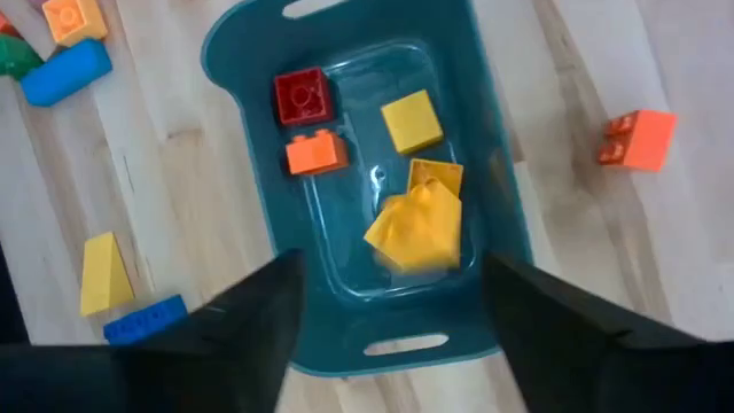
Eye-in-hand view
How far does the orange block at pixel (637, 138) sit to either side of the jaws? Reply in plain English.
Probably 0.140 meters to the right.

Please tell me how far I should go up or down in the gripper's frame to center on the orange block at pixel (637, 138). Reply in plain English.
0.018 meters up.

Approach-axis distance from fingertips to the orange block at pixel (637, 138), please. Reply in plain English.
0.108 meters from the fingertips.

